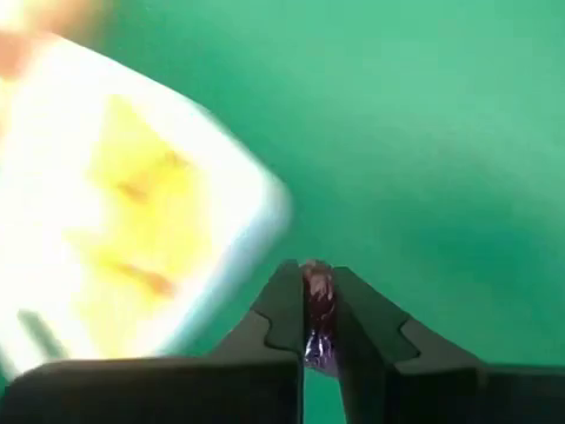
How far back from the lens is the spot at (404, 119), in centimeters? 20.4 centimeters
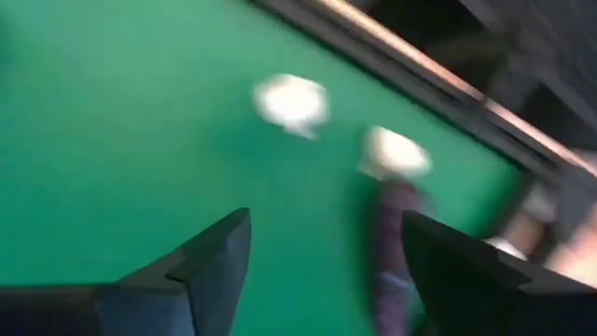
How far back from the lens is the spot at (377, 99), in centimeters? 21.8 centimeters
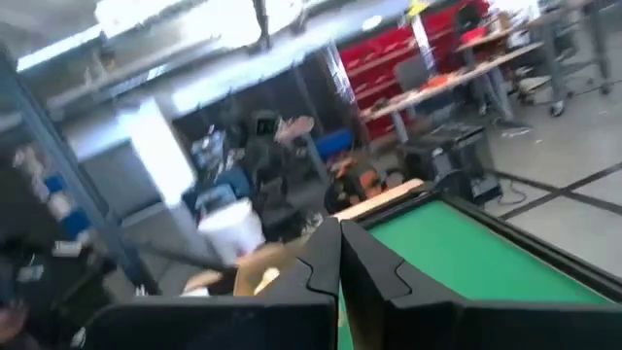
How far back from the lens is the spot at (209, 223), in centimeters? 259.0 centimeters
